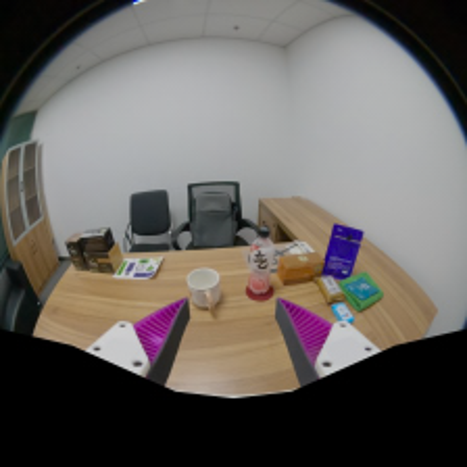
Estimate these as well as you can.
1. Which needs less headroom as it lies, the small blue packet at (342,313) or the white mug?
small blue packet
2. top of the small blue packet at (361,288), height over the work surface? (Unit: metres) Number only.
0.035
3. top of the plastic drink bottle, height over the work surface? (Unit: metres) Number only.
0.188
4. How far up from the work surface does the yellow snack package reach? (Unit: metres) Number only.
0.034
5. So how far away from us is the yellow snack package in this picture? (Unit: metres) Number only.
0.519
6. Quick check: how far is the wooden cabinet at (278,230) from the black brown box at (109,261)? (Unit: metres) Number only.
0.987
